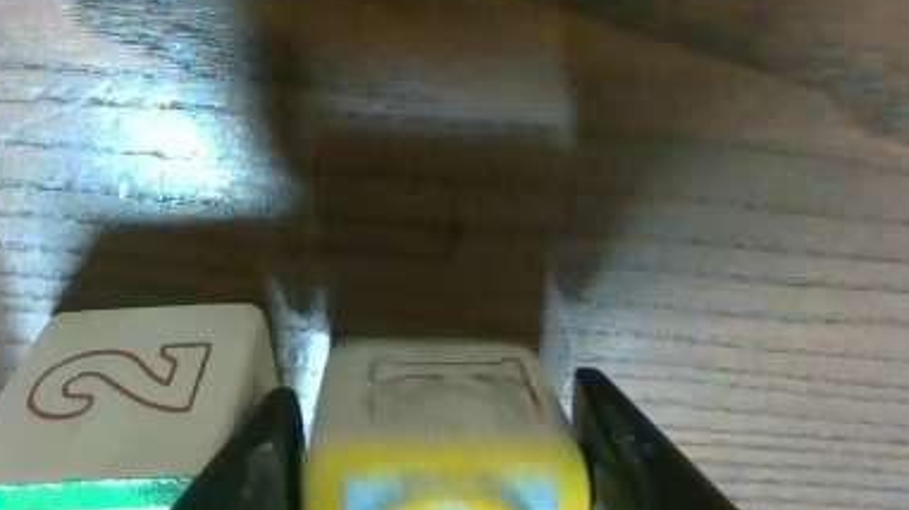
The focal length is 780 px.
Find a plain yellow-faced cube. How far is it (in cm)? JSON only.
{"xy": [449, 477], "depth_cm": 7.9}
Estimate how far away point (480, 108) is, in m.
0.095
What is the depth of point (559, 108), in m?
0.095
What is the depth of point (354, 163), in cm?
9.7
